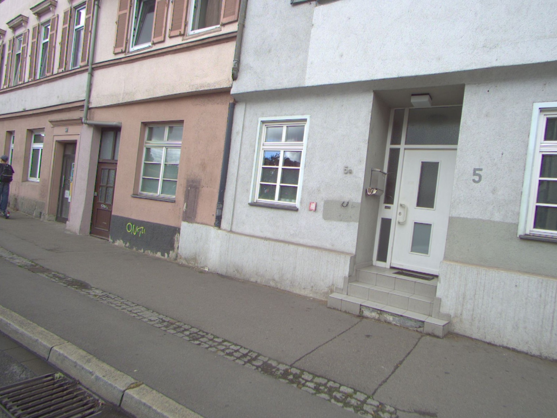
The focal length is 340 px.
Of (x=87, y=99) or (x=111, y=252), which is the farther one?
(x=87, y=99)

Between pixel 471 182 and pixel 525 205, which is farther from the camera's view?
pixel 471 182

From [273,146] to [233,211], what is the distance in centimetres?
153

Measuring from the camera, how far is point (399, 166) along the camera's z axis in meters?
7.36

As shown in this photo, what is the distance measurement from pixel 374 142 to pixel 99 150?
825 cm

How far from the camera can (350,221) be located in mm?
5629

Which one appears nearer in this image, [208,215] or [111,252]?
[208,215]

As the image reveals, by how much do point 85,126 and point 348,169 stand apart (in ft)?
27.6

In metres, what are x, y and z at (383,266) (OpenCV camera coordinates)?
(1.92, 1.01, 6.16)

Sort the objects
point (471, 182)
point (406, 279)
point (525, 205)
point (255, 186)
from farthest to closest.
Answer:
point (255, 186) → point (406, 279) → point (471, 182) → point (525, 205)

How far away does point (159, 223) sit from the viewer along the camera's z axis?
8.29 m

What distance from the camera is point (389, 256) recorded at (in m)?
6.10

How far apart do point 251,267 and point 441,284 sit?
3350 millimetres

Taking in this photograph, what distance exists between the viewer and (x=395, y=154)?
715 centimetres

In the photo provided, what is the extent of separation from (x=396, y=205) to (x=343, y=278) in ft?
9.00

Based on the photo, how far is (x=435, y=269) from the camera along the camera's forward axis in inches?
223

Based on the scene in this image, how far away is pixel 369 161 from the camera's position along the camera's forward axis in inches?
222

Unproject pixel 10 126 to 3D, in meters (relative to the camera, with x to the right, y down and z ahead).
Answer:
(-10.51, -3.11, 14.33)

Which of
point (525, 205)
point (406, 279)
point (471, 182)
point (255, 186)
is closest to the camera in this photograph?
point (525, 205)

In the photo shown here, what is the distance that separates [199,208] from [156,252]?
1.67 meters

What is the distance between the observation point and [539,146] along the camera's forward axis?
428 centimetres

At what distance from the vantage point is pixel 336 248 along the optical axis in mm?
5782

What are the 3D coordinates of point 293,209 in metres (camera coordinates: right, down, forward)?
(0.28, 0.01, 6.25)
